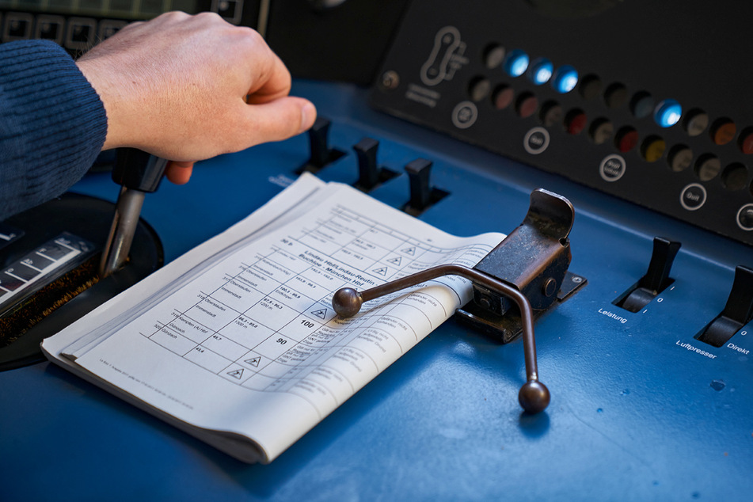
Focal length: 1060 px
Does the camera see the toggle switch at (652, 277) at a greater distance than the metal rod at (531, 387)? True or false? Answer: true
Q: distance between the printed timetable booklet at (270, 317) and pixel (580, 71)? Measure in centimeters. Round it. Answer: 22 centimeters
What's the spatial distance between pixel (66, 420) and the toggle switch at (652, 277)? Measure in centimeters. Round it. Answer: About 26 centimeters apart.
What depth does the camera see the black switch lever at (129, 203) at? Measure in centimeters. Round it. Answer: I'd say 49 centimeters.
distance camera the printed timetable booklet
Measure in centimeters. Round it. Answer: The camera is 46 centimeters from the printed timetable booklet.
